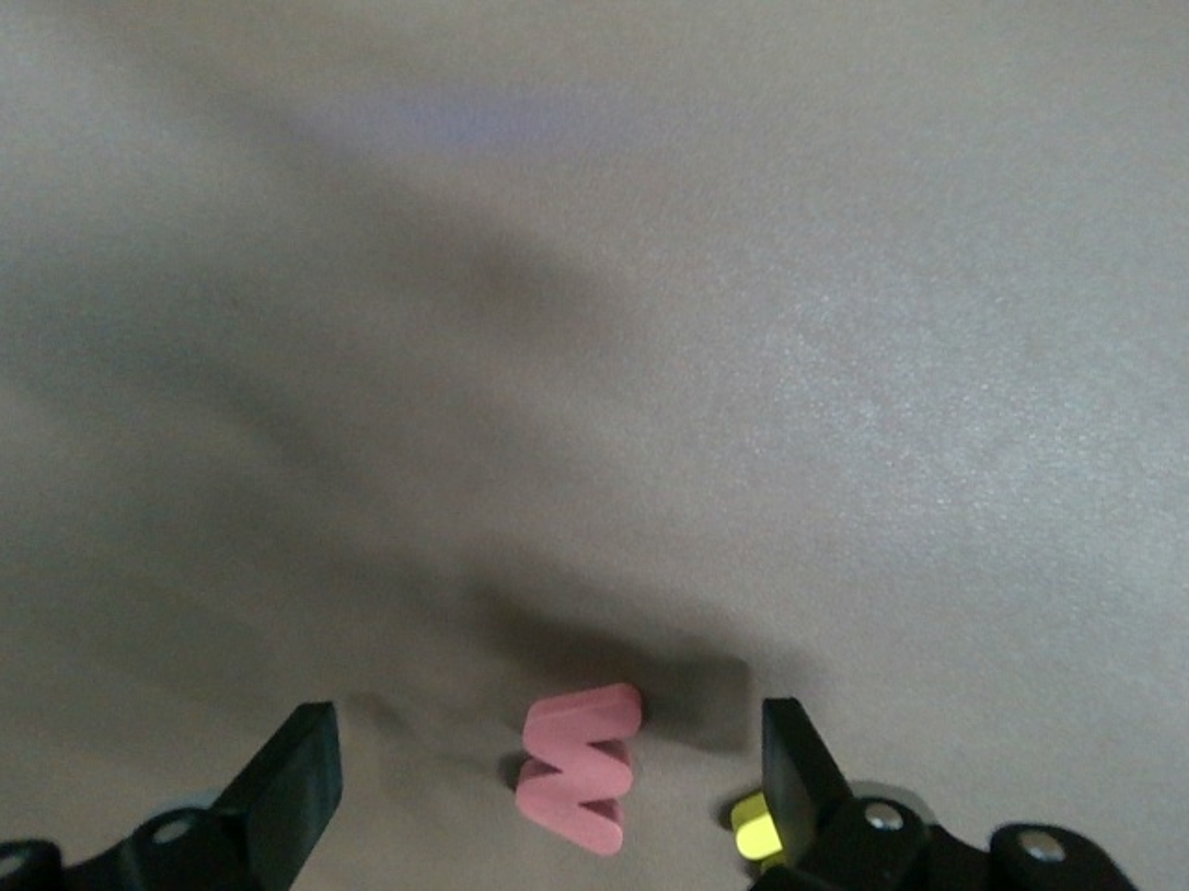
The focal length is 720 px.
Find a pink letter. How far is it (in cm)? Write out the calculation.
Position in the image: (580, 769)
Edge pixels: (565, 838), (588, 689)
Apparent span = √((588 - 565)² + (838 - 689)²) = 151 px
True span ≈ 3.2 cm
Depth = focal length × true span / apparent span = 720 × 3.2 / 151 = 15.3 cm
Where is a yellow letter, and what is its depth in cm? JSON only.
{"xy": [751, 828], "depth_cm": 15.3}
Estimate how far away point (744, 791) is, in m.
0.16
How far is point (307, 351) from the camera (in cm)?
14.9
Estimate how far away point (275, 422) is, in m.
0.15
